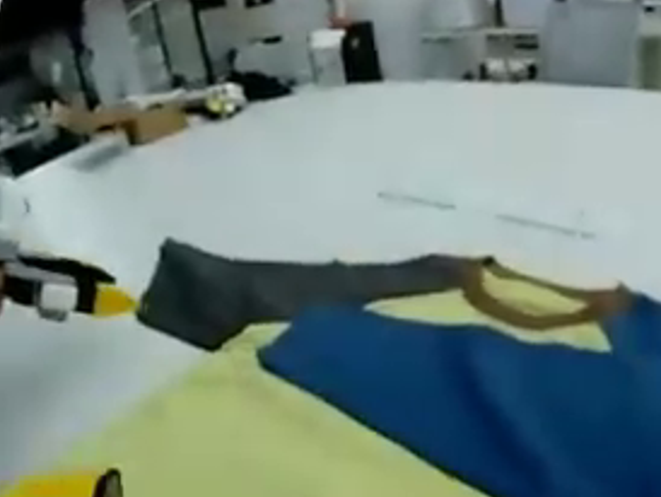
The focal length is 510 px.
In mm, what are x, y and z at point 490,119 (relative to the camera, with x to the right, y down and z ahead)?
(271, -223, 828)

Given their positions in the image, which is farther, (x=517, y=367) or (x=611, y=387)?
(x=517, y=367)

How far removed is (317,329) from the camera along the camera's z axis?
0.385 meters

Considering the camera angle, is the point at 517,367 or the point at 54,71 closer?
the point at 517,367

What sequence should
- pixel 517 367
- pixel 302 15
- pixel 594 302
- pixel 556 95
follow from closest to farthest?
pixel 517 367 → pixel 594 302 → pixel 556 95 → pixel 302 15

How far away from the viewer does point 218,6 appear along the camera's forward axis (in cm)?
532.6

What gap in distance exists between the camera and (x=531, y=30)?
7.177ft

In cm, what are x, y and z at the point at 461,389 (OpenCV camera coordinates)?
(7.8, 8.6, 29.3)

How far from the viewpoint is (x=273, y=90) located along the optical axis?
1539 millimetres

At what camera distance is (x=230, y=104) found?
138.0 centimetres

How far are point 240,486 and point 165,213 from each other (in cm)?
56.5

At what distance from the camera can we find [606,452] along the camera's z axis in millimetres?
220

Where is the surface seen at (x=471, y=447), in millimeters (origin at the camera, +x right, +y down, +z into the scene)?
(73, 108, 253)

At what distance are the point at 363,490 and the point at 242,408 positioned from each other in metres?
0.112

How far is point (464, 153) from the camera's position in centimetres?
69.2

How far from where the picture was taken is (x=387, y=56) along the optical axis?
2817 mm

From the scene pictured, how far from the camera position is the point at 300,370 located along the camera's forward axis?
1.139 feet

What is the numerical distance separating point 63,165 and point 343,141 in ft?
3.658

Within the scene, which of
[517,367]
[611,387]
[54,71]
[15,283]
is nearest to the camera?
[611,387]

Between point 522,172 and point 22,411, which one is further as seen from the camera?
point 522,172

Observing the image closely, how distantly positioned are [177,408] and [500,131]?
63.0cm

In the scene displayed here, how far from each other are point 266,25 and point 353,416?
3538 mm

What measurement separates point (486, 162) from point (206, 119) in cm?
100.1
